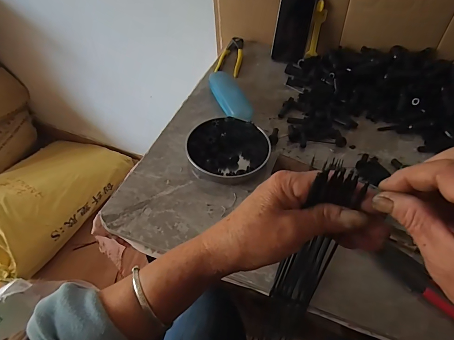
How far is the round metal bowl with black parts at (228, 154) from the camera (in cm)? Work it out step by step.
Edge pixels: (185, 150), (271, 150)
True size parallel to the image plane ≈ 14.5 cm
Apparent size = 271 - 185 = 86 px
Focal length ≈ 300 px
Distance from the camera = focal length * true size / apparent size = 300 * 14.5 / 86 = 50.6 cm
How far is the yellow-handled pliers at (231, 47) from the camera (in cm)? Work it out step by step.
Edge pixels: (243, 40), (233, 76)
True size parallel to the image plane ≈ 9.1 cm
Apparent size = sqrt((243 - 233)^2 + (76 - 40)^2) = 37 px
Distance from the camera = focal length * true size / apparent size = 300 * 9.1 / 37 = 73.8 cm
